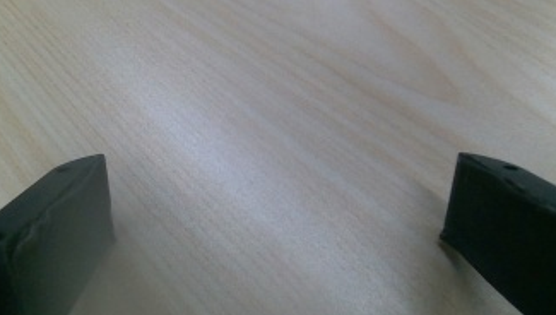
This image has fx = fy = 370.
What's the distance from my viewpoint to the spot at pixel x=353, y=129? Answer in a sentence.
The spot at pixel x=353, y=129 lies at roughly 4.6 inches from the camera.

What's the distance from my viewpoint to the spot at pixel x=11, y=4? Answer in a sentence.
The spot at pixel x=11, y=4 lies at roughly 5.1 inches from the camera.

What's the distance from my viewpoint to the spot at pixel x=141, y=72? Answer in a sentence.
The spot at pixel x=141, y=72 lies at roughly 4.7 inches from the camera.

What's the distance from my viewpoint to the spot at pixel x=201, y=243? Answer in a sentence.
The spot at pixel x=201, y=243 lies at roughly 3.8 inches from the camera.

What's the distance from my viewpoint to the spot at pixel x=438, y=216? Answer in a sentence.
The spot at pixel x=438, y=216 lies at roughly 4.2 inches from the camera.

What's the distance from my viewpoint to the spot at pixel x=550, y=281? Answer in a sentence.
The spot at pixel x=550, y=281 lies at roughly 2.7 inches from the camera.

